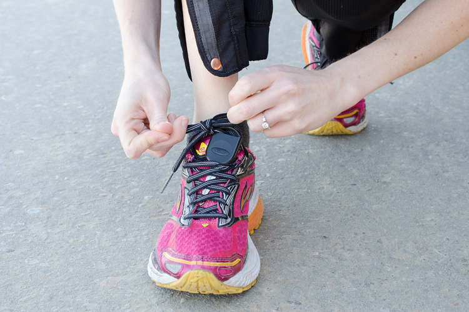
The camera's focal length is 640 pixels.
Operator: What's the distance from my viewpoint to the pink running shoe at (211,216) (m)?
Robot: 0.616
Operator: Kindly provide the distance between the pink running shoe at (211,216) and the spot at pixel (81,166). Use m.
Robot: 0.250
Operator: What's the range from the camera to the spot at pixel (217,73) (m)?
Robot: 0.620
